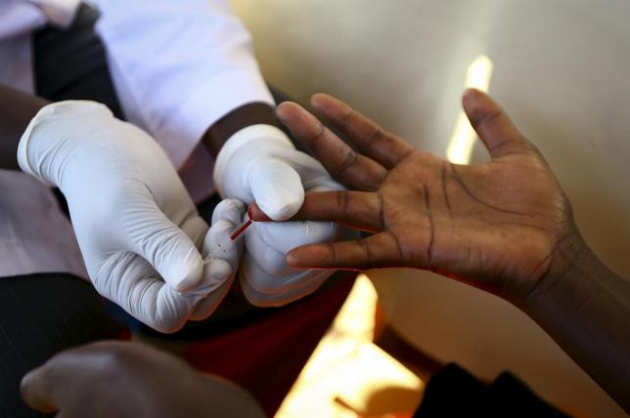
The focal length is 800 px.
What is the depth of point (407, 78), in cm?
64.9
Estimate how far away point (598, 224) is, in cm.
58.0
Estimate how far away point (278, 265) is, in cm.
49.1
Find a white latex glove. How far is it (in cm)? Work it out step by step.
Position in the image: (131, 214)
Edge pixels: (45, 106), (209, 313)
Apparent size = √((209 − 45)² + (313 − 106)²) = 264 px
Real size ≈ 16.0 cm
Distance = focal length × real size / apparent size = 800 × 16.0 / 264 = 48.5 cm
